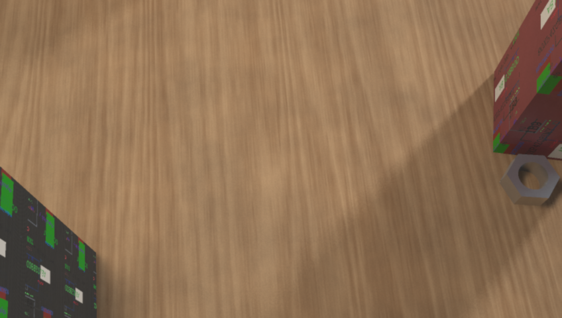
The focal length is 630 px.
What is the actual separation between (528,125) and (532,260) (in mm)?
94

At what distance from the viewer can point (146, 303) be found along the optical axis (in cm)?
42.5

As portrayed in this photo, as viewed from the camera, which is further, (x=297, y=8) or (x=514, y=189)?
(x=297, y=8)

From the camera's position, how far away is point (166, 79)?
494 millimetres

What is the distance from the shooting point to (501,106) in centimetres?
45.8

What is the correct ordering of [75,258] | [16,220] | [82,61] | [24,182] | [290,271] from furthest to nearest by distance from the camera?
[82,61]
[24,182]
[290,271]
[75,258]
[16,220]

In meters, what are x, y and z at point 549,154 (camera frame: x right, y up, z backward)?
(0.195, 0.003, -0.456)

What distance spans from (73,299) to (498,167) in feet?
1.006

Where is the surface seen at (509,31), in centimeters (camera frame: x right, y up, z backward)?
(18.5, 10.3, -50.7)

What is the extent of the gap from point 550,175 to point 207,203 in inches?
9.56

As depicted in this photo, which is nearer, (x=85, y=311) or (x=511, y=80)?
(x=85, y=311)

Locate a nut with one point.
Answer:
(537, 169)

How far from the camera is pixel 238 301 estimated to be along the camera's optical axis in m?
0.425

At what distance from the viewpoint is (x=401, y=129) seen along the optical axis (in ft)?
1.555

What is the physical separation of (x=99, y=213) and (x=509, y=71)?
0.311 m

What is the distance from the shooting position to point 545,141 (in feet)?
1.437

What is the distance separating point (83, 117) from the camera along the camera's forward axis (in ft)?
1.579

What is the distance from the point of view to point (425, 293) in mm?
426
